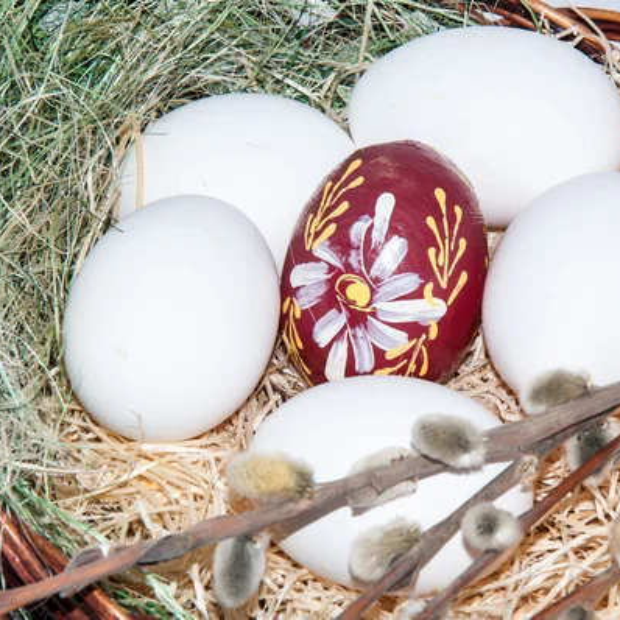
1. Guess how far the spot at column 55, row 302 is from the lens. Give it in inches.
The spot at column 55, row 302 appears at a camera distance of 14.2 inches.
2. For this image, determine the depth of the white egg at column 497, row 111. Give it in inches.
The white egg at column 497, row 111 lies at roughly 14.5 inches from the camera.
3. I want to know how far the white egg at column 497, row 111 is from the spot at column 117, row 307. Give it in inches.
From the white egg at column 497, row 111 to the spot at column 117, row 307 it is 3.7 inches.
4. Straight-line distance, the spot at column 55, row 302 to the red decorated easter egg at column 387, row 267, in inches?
The distance of the spot at column 55, row 302 from the red decorated easter egg at column 387, row 267 is about 2.8 inches.
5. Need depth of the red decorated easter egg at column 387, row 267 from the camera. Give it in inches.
The distance between the lens and the red decorated easter egg at column 387, row 267 is 13.7 inches.
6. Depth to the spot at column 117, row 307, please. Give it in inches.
Relative to the camera, the spot at column 117, row 307 sits at a depth of 13.3 inches.
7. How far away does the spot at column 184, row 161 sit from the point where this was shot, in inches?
The range from the camera to the spot at column 184, row 161 is 14.6 inches.
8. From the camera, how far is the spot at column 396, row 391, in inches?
The distance between the lens and the spot at column 396, row 391 is 13.2 inches.
